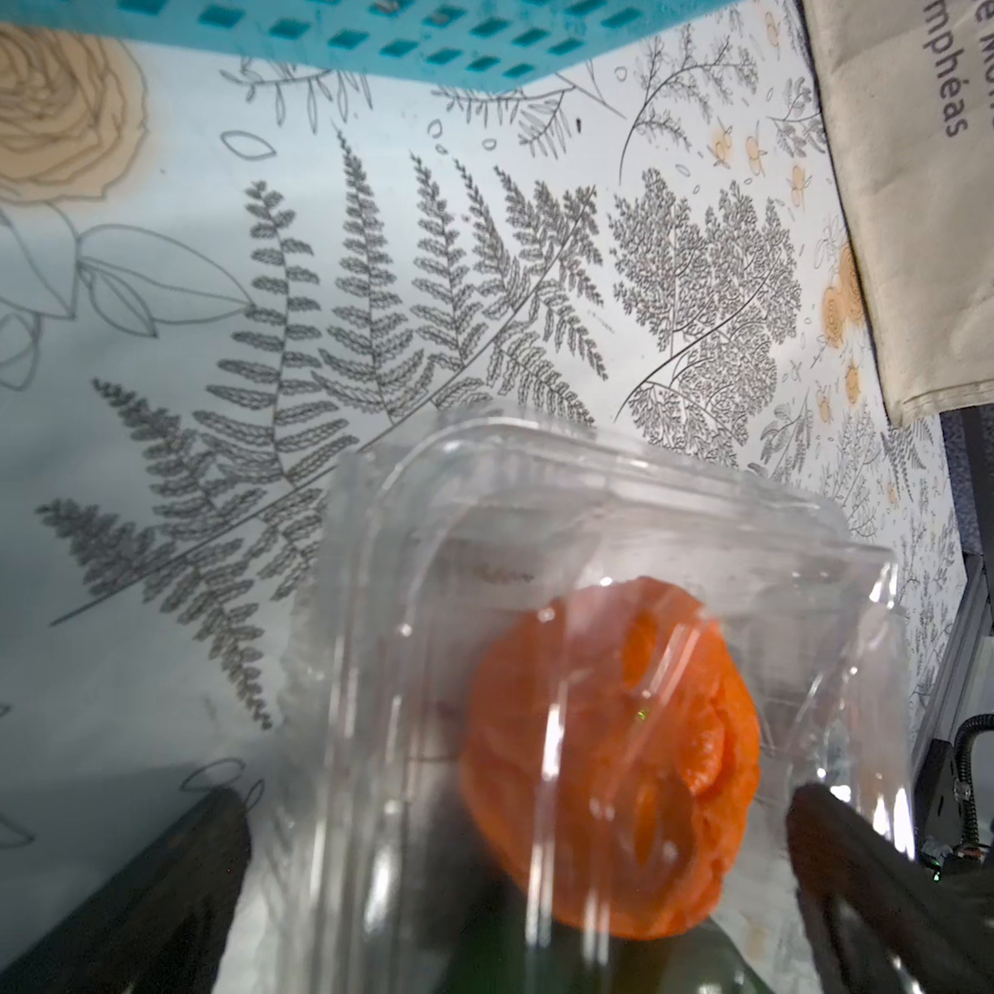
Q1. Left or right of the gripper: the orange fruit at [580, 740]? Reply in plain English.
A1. Measured against the claw, the orange fruit at [580, 740] lies right.

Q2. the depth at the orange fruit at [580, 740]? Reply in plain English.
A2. Judging by eye, the orange fruit at [580, 740] is 0.097 meters from the camera.

